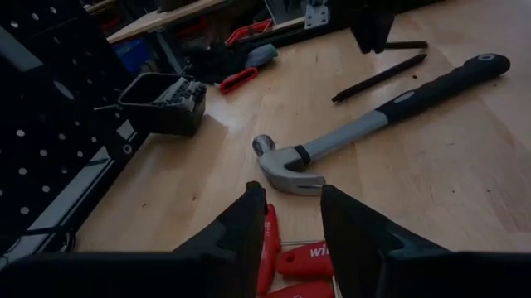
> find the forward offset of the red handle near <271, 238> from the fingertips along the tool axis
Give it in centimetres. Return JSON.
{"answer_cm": 8.8}
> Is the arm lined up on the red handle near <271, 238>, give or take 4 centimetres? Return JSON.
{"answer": false}
